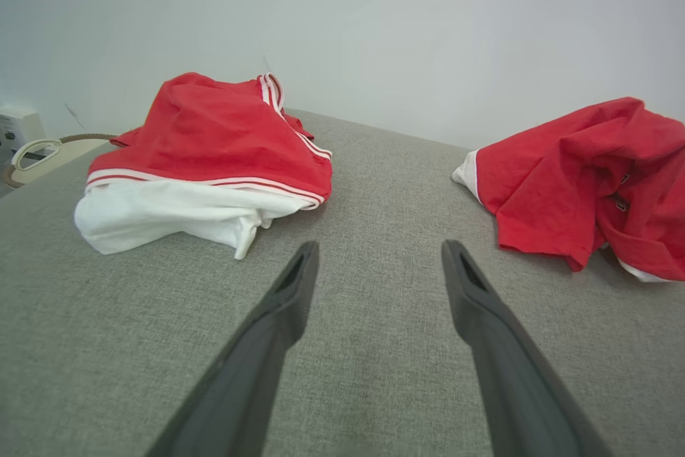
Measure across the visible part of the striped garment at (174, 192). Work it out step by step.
True size ≈ 16.2 cm
Edges: (96, 250), (285, 113)
Apparent size = √((285 - 96)² + (250 - 113)²) = 233 px
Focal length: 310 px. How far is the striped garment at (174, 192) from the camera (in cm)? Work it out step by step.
Distance from the camera = focal length × true size / apparent size = 310 × 16.2 / 233 = 21.6 cm
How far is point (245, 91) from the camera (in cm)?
32.7
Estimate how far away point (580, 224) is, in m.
0.24
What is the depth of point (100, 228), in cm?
17.3
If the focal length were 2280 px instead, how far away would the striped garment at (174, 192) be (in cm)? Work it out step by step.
Distance from the camera = focal length × true size / apparent size = 2280 × 16.2 / 233 = 158.5 cm
